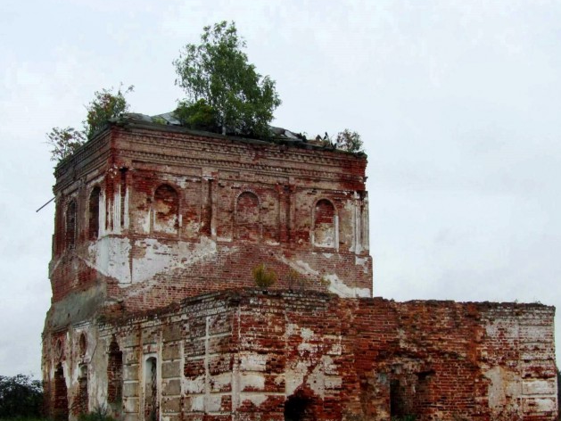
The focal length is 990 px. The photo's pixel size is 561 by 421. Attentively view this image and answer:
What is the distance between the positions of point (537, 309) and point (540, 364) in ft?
3.66

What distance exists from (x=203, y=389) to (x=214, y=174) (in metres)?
8.53

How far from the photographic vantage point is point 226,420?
1648 cm

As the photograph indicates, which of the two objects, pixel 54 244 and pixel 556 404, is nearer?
pixel 556 404

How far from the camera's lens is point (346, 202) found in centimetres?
2632

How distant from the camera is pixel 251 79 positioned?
26.8m

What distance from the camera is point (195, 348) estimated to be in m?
17.7

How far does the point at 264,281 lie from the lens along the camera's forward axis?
2352cm

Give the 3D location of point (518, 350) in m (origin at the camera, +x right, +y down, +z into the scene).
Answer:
(4.77, 2.80, 19.88)

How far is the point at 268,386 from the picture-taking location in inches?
652

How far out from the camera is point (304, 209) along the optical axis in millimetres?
25761

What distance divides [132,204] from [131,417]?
556 cm

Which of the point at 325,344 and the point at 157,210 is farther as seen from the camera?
the point at 157,210

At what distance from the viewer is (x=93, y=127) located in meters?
27.0

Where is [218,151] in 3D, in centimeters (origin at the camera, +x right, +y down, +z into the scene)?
(-155, -150, 2492)

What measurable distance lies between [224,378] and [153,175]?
8576 millimetres

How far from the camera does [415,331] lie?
18778 mm

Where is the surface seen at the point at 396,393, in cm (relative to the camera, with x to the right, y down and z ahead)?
(224, 355, 1909)

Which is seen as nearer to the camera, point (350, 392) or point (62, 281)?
point (350, 392)

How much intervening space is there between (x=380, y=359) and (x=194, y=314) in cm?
353

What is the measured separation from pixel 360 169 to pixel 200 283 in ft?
18.9
